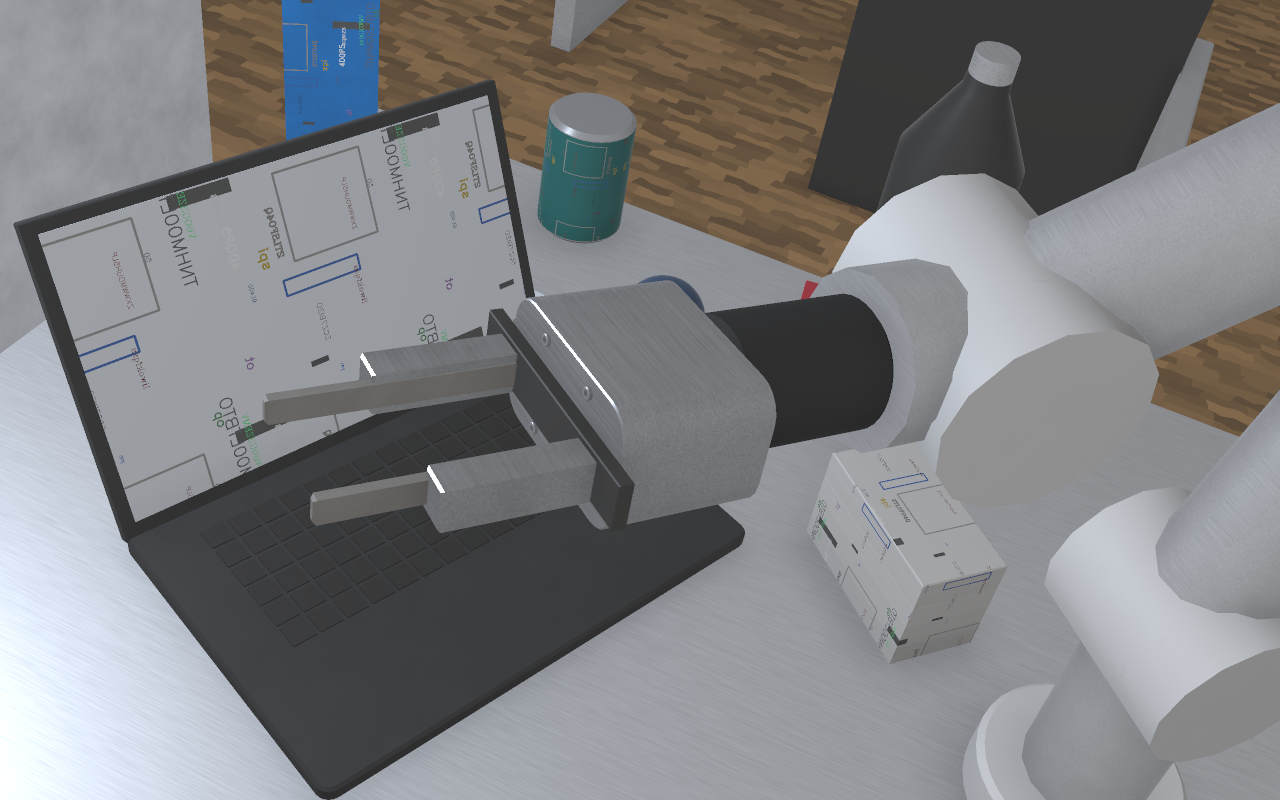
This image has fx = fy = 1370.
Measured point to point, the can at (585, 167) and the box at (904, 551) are 18 in apart.
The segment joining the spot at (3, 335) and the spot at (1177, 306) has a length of 42 in.
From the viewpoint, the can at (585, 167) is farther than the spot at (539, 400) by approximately 25 in.
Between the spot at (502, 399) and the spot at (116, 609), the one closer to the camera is the spot at (116, 609).
